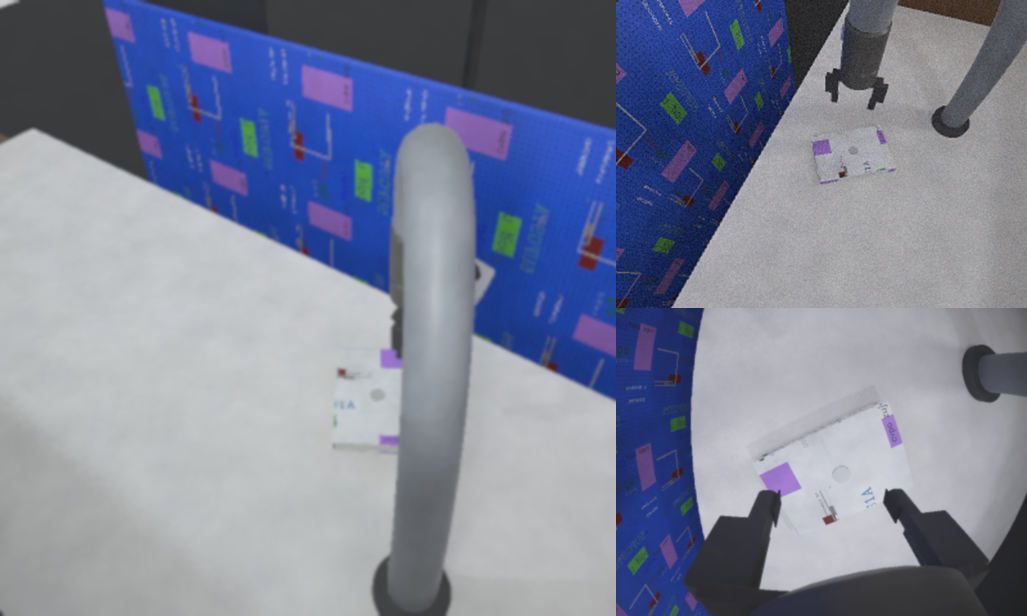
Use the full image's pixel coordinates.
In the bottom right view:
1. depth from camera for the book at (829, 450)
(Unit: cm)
22.5
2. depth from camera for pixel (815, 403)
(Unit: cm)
22.7
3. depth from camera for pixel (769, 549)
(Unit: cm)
29.4
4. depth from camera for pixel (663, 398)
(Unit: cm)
45.6
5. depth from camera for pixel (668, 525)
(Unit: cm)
53.3
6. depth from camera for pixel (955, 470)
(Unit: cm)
26.7
